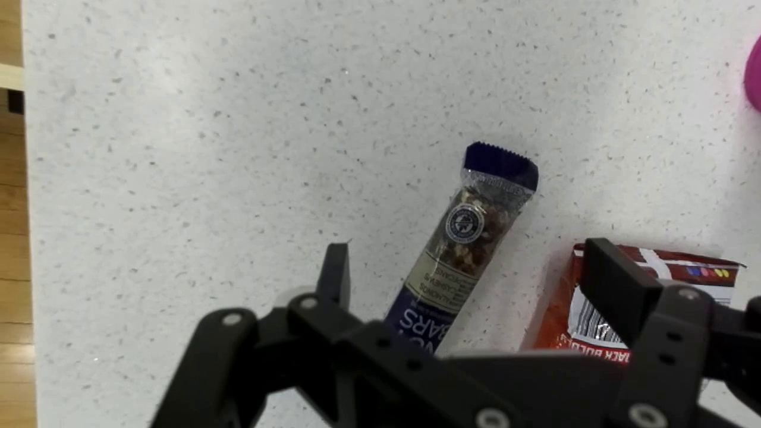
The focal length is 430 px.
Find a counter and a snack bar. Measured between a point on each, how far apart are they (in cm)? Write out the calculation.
Counter: at (208, 160), depth ≈ 20.1 cm
Snack bar: at (454, 264), depth ≈ 22.5 cm
Offset across the image ≈ 12.8 cm
Depth offset = 22.5 - 20.1 = 2.4 cm
Total distance = √(offset across the image² + depth offset²) = √(12.8² + 2.4²) = 13.0 cm
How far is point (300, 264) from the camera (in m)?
0.227
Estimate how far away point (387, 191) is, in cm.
22.4
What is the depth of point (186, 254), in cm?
21.3
